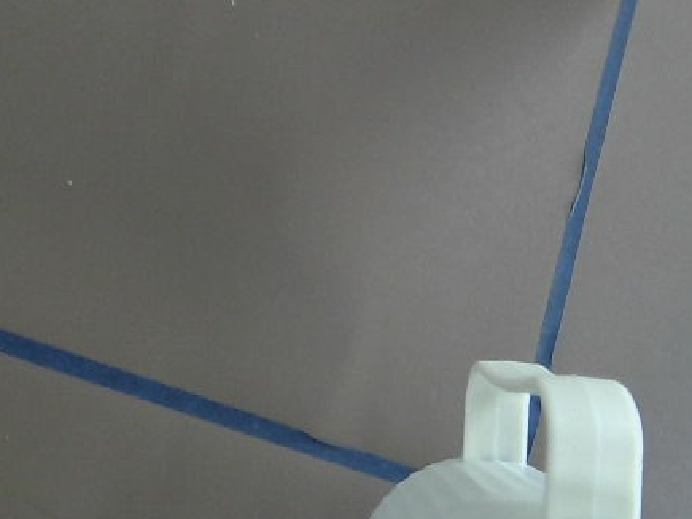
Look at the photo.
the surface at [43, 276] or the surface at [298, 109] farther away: surface at [298, 109]
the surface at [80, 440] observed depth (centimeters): 33.5
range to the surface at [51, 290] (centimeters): 34.8
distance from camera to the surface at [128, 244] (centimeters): 36.3
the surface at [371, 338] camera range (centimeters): 38.3
